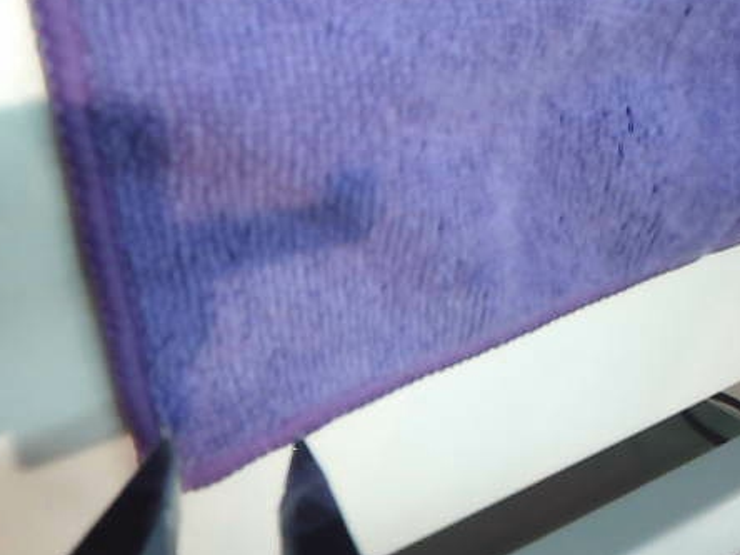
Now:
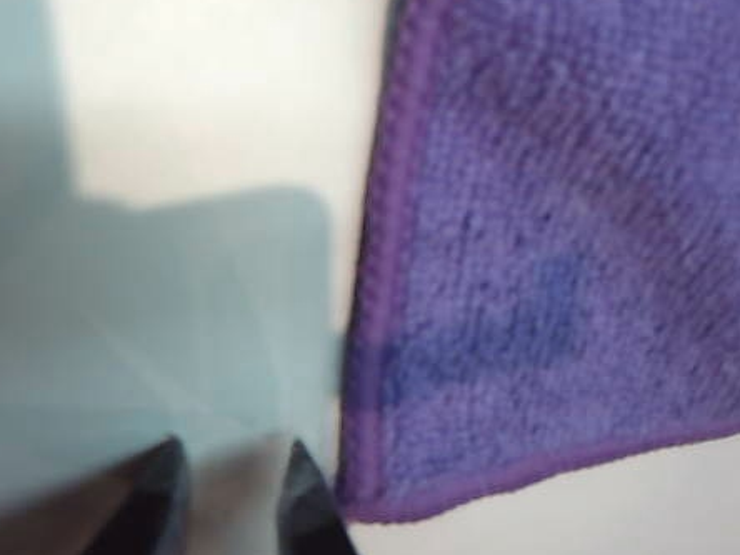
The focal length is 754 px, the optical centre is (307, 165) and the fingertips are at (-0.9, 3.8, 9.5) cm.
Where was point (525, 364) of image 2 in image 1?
[272, 342]
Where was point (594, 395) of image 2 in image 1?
[345, 351]
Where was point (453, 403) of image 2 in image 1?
[220, 387]
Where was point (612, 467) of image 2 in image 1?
[382, 402]
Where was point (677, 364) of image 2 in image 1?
[411, 310]
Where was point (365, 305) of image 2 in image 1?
[111, 336]
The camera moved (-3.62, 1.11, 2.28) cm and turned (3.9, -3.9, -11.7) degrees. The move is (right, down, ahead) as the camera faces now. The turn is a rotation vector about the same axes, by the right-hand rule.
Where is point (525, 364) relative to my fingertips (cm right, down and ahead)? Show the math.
In image 1: (272, 342)
Lens distortion: small
With the camera's turn undone = (272, 342) rotated by (-3.9, 3.9, 11.7) degrees = (282, 390)
Parallax in x = 282 - 525 = -243 px
Pixels from centre = 282 - 307 = -25 px
Depth = (focal length · move right - pixels from centre · move ahead) / parallax = (754 · (-3.62) - (-25) · 2.28) / (-243) = (-2729.48 - (-57)) / (-243) = -2672.48 / (-243) = 11.0 cm
Right of the camera = (x - centre x) · depth / focal length = (525 - 307) · 11.0 / 754 = 3.2 cm
Down from the camera = (y - centre y) · depth / focal length = (364 - 165) · 11.0 / 754 = 2.9 cm
From the fingertips = (right, down, depth) - fingertips = (3.2, 2.9, 11.0) - (-0.9, 3.8, 9.5) = (4.1, -0.9, 1.5) cm
Between the fingers? no
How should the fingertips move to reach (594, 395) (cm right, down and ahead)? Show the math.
In image 1: (345, 351)
Lens distortion: small
With the camera's turn undone = (345, 351) rotated by (-3.9, 3.9, 11.7) degrees = (353, 416)
Parallax in x = 353 - 594 = -241 px
Pixels from centre = 353 - 307 = 46 px
Depth = (focal length · move right - pixels from centre · move ahead) / parallax = (754 · (-3.62) - 46 · 2.28) / (-241) = (-2729.48 - 104.88) / (-241) = -2834.36 / (-241) = 11.8 cm
Right of the camera = (x - centre x) · depth / focal length = (594 - 307) · 11.8 / 754 = 4.5 cm
Down from the camera = (y - centre y) · depth / focal length = (395 - 165) · 11.8 / 754 = 3.6 cm
From the fingertips = (right, down, depth) - fingertips = (4.5, 3.6, 11.8) - (-0.9, 3.8, 9.5) = (5.4, -0.2, 2.3) cm
Between the fingers? no
